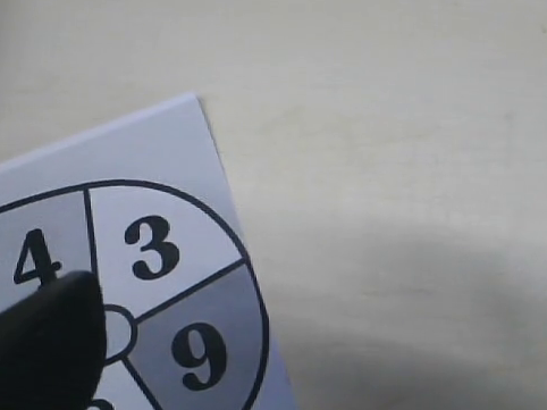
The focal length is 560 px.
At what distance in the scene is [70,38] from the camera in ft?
0.739

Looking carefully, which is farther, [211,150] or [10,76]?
[10,76]

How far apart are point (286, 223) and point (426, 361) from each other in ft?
0.215

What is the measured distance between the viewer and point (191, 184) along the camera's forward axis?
0.209 metres

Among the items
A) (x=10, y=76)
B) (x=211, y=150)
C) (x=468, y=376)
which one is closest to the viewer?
(x=468, y=376)

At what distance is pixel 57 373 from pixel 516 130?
155mm

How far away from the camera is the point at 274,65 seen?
206mm

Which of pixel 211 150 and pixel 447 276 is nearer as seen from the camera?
pixel 447 276

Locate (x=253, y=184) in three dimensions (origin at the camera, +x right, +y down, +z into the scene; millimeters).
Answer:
(-7, -7, 204)

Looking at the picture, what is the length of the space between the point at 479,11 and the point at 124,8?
0.135 meters

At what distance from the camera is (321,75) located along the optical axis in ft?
0.661

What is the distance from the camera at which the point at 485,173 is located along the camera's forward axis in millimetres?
186

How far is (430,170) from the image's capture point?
0.624ft

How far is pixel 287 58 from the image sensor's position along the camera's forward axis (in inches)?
8.07

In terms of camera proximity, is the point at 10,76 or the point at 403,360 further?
the point at 10,76

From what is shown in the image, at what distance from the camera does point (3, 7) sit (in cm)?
23.3

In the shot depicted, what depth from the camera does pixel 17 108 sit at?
0.227 meters

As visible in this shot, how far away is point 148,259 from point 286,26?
100 mm

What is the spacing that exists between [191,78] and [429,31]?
90 mm

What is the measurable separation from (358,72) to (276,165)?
0.045 meters

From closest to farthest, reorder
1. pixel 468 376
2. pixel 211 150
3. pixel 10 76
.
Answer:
pixel 468 376, pixel 211 150, pixel 10 76

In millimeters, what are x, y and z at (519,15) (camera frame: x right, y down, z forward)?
(85, -66, 188)

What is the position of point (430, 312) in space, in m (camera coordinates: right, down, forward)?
(0.052, 0.036, 0.186)
